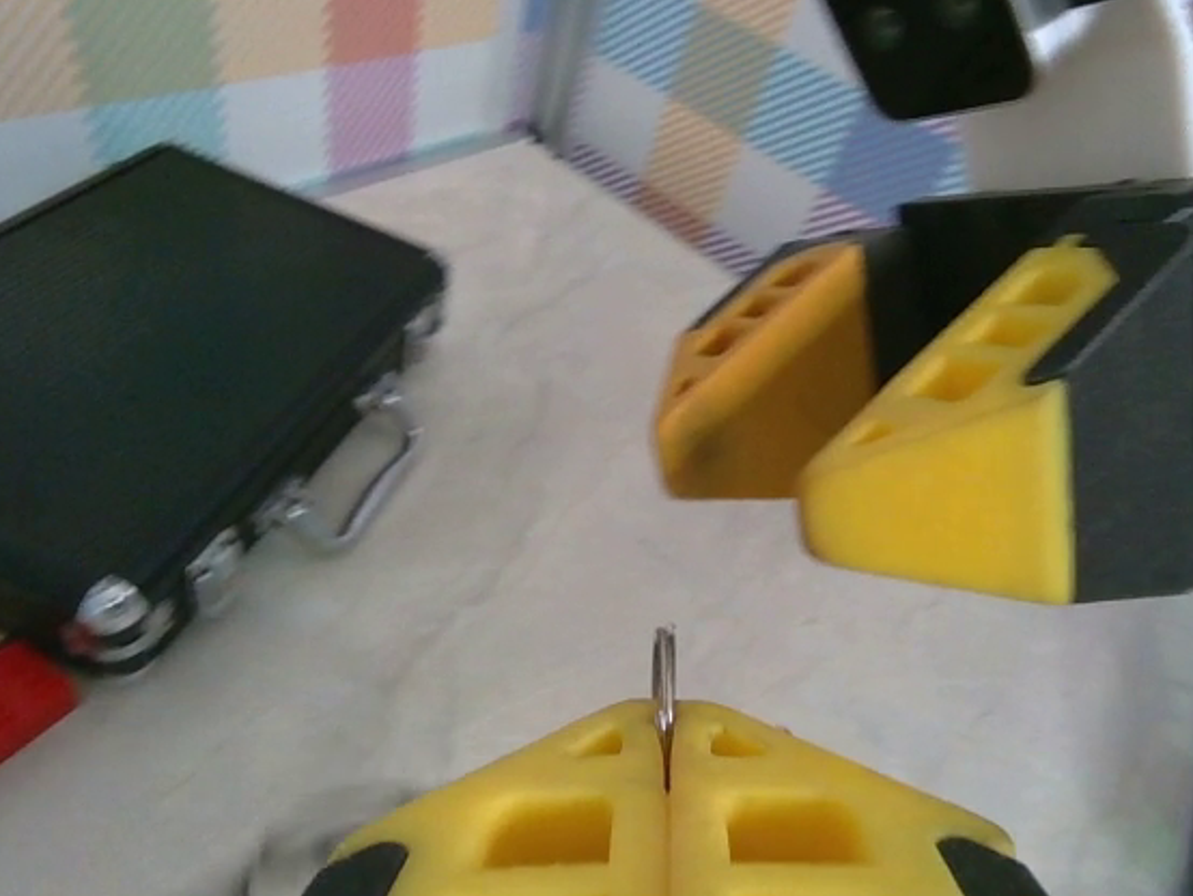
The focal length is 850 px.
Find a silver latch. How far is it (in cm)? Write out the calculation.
Position in the image: (209, 574)
Edges: (193, 600), (244, 548)
Apparent size = √((244 - 193)² + (600 - 548)²) = 73 px
Real size ≈ 3.0 cm
Distance = focal length × real size / apparent size = 850 × 3.0 / 73 = 34.9 cm
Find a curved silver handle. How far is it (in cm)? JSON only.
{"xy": [291, 509], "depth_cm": 41.3}
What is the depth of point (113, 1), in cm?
48.9
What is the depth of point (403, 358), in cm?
50.8
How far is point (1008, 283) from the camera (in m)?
0.137
